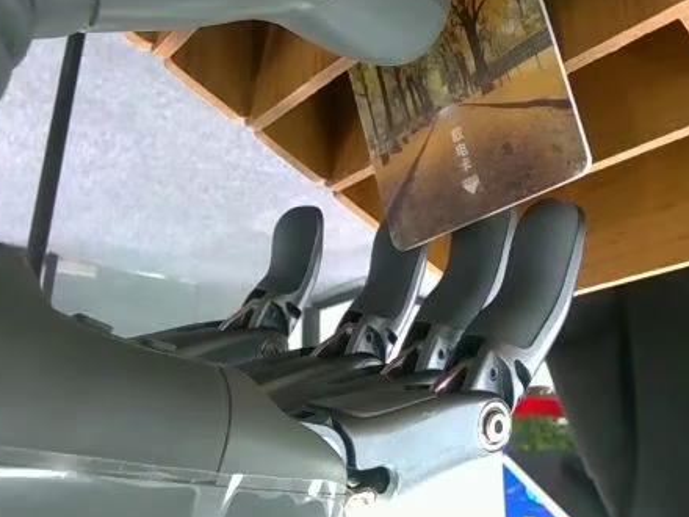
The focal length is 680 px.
point (631, 342) camera distance: 61.4 centimeters
point (663, 428) z-depth: 58.4 centimeters
d(point (631, 342), point (663, 428)): 8.3 centimeters
range to point (634, 306): 62.2 centimeters
